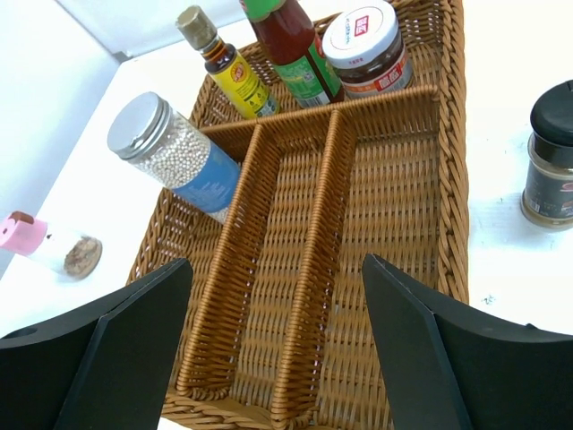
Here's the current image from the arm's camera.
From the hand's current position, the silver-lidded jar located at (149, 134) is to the left.
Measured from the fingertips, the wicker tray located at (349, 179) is 20.0 cm away.
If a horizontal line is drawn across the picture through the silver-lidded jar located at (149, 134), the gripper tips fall below it.
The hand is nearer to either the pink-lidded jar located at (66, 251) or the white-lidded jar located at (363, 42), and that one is the white-lidded jar.
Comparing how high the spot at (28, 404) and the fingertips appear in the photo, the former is lower.
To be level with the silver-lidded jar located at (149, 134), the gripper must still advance 13.5 cm.
